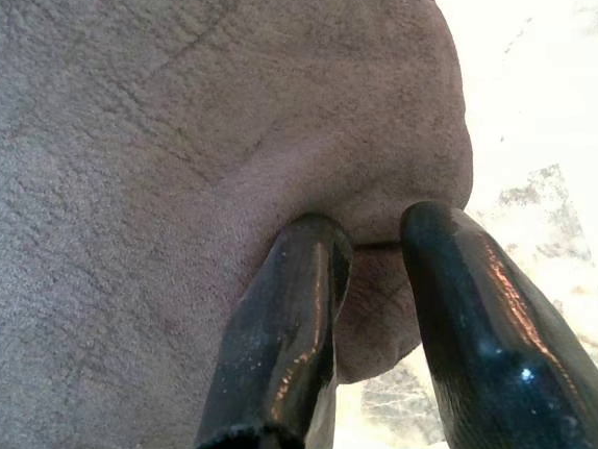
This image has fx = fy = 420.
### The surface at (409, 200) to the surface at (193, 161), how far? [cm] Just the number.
5

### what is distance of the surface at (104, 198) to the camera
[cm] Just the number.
9

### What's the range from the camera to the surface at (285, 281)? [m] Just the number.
0.07

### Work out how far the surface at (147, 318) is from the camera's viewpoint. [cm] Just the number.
9

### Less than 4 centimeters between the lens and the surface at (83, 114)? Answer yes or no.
no

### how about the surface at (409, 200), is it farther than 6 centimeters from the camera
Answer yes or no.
yes

